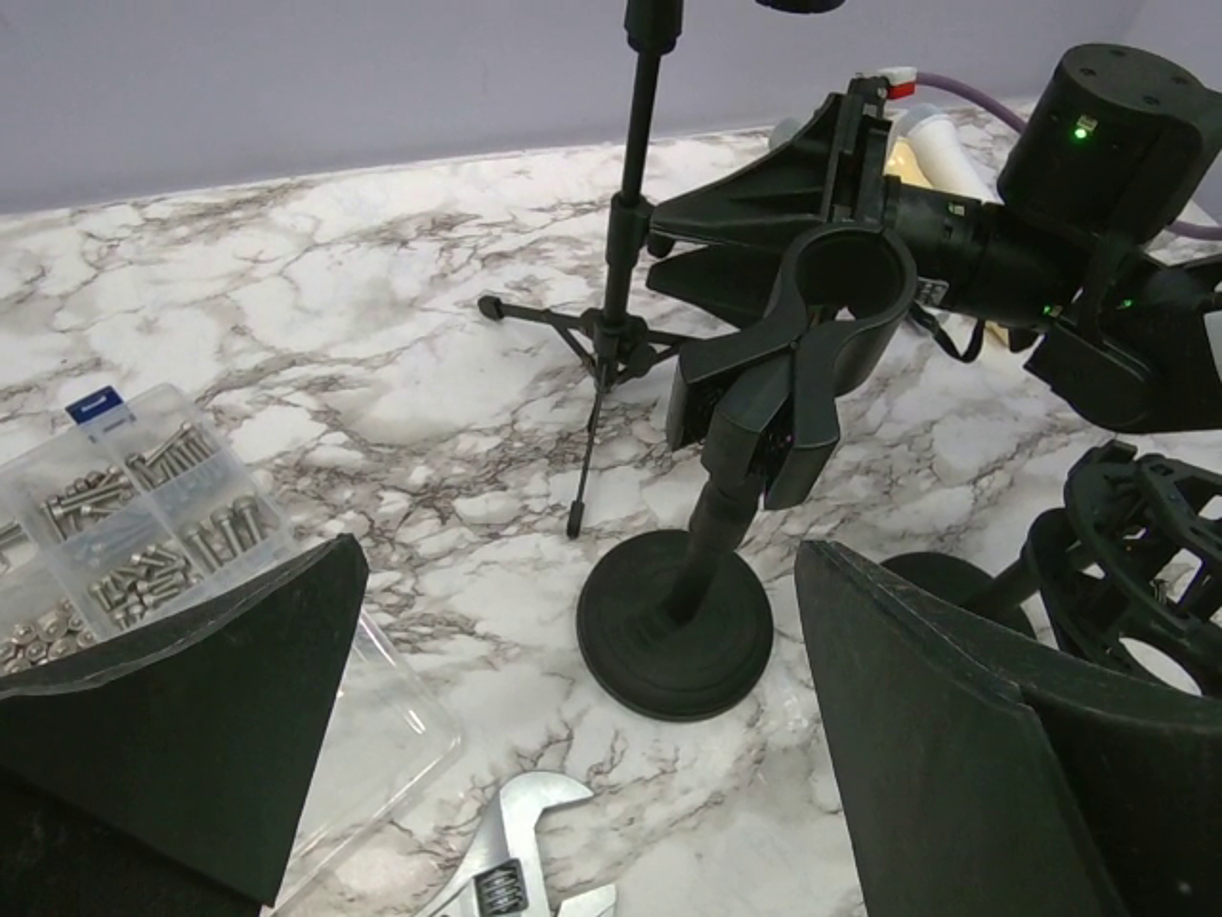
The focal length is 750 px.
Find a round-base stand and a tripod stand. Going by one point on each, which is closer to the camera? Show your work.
Round-base stand: at (676, 673), depth ≈ 39.2 cm
Tripod stand: at (621, 354), depth ≈ 44.9 cm
Compare the depths: 39.2 < 44.9
Answer: round-base stand
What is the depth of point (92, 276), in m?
0.524
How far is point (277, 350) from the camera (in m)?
0.502
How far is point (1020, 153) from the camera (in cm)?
32.4
